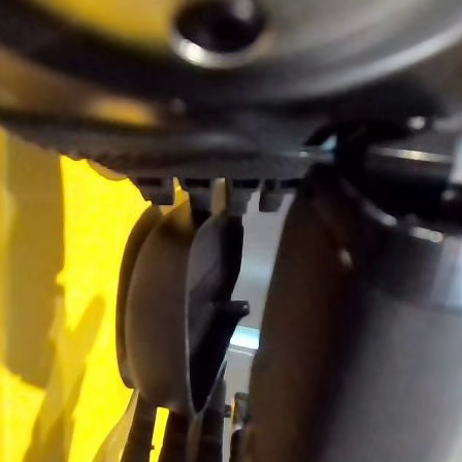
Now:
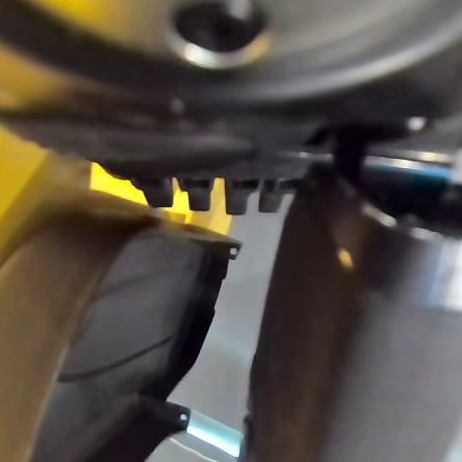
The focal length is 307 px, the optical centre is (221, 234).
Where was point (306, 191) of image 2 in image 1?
on the gripper
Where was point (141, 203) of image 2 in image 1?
hidden
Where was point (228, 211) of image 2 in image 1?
on the gripper
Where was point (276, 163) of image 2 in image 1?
on the gripper
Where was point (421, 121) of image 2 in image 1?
on the gripper
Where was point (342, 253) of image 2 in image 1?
on the gripper
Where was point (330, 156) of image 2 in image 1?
on the gripper
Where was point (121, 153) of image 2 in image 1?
on the gripper
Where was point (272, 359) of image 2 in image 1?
on the gripper
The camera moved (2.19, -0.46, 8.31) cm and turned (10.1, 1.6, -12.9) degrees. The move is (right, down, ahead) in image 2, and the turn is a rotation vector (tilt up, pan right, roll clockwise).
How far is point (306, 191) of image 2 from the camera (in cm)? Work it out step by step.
Match in image 1: it moves with the camera, so can't triangulate
Depth ≈ 5.8 cm
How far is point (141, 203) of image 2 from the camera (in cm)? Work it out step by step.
Match in image 1: hidden, so can't triangulate
Depth ≈ 14.4 cm
